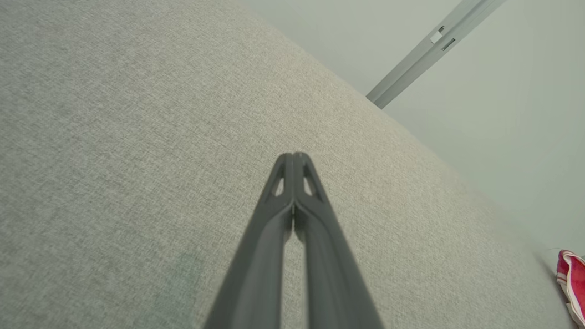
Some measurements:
What's the range from the camera to the point at (34, 315)? (in centimetres) Digits only. Answer: 10.8
Which is closer: the point at (303, 60), the point at (408, 126)? Answer: point at (303, 60)
Depth of the point at (496, 116) from the viewer? (in centimetres) Digits only. Answer: 71.8
Where along the depth axis is the point at (574, 36), counting from the camera? (in centimetres) Digits only. Answer: 56.4
Find the distance between the point at (311, 87) and the camera. (in centimetres) Digits only. Answer: 32.4
Find the distance between the point at (557, 90) and the camera. (in centimetres) Digits only. Answer: 64.5
